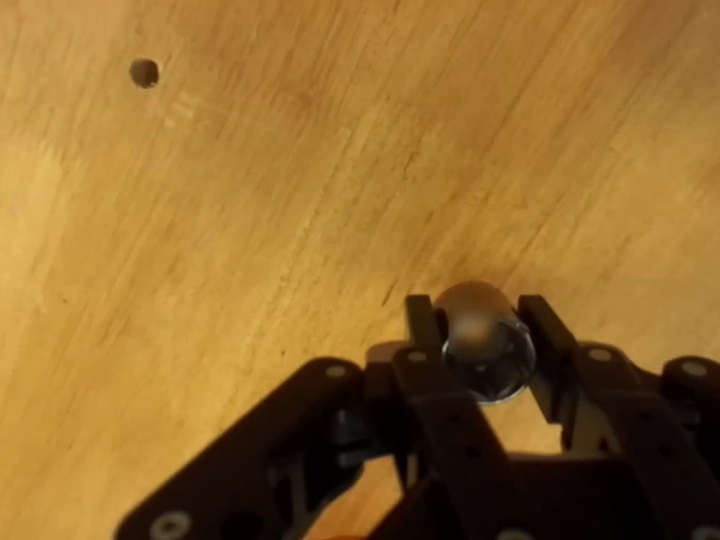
From the look of it, the spot at pixel (84, 220) is 20.5 centimetres from the camera.
From the look of it, the spot at pixel (670, 291) is 18.7 centimetres from the camera.
From the look of it, the spot at pixel (315, 250) is 19.8 centimetres from the camera.
From the look of it, the spot at pixel (644, 301) is 19.0 centimetres from the camera.
From the look of it, the spot at pixel (553, 64) is 17.0 centimetres from the camera.
From the look of it, the spot at pixel (394, 481) is 22.5 centimetres from the camera.
As the crow flies, the spot at pixel (315, 250) to the spot at pixel (670, 291) is 12.6 centimetres.
The estimated depth of the spot at pixel (16, 498) from the camera is 25.0 centimetres.
